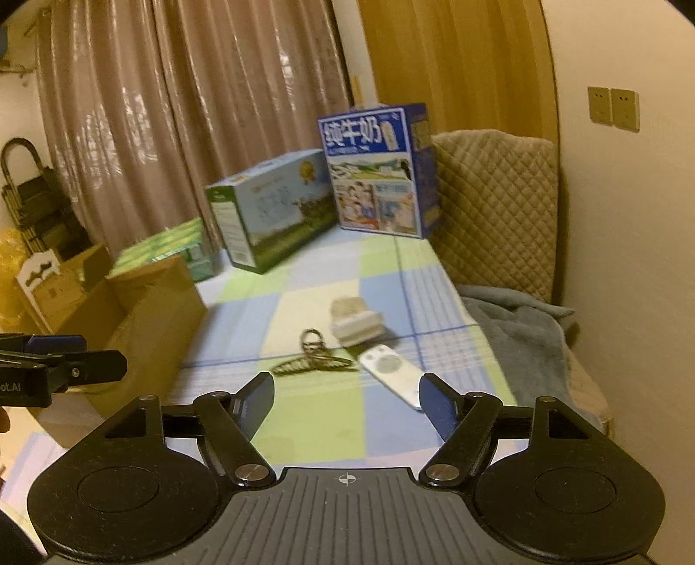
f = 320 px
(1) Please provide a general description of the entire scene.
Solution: A gripper faces a table spread with a checked cloth, on which a remote and a few other small items lie near the centre. Several boxes stand along the far and left sides of the table. A quilted chair is positioned to the right, and curtains hang in the background.
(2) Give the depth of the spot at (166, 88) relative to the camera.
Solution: 1.190 m or so.
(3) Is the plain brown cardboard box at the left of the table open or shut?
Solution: The plain brown cardboard box is open.
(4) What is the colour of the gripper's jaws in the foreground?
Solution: Black
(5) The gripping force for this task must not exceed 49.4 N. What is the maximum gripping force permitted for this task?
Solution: The maximum permitted gripping force is 49.4 N.
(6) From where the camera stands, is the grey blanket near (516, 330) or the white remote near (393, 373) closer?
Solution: The white remote, I think.
